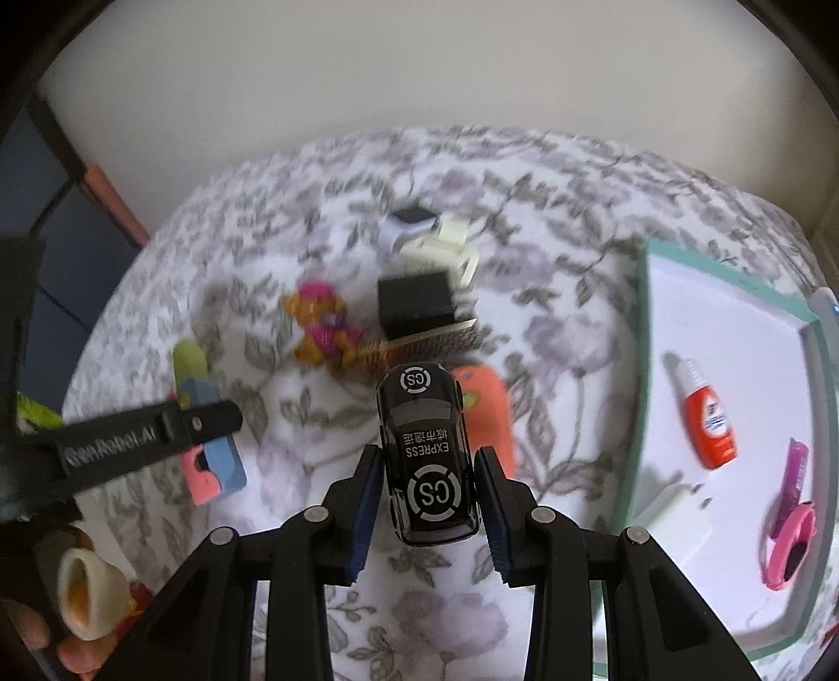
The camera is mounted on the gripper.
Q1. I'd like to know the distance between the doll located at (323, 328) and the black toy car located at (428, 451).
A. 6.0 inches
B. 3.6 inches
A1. A.

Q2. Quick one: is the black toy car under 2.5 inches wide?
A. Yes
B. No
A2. A.

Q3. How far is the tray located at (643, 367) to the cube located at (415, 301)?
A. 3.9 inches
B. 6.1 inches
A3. B.

